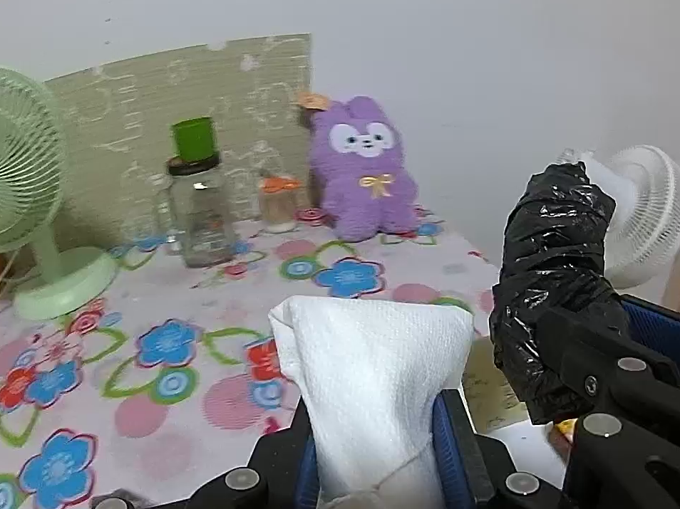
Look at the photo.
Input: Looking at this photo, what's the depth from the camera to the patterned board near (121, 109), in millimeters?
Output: It's roughly 531 mm from the lens.
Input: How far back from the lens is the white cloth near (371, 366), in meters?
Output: Looks like 0.100 m.
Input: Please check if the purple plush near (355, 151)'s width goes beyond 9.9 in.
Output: Nope.
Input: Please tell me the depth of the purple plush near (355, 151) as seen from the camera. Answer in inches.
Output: The camera is 23.2 in from the purple plush near (355, 151).
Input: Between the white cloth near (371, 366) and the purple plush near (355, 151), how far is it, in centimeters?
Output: The distance is about 53.0 cm.
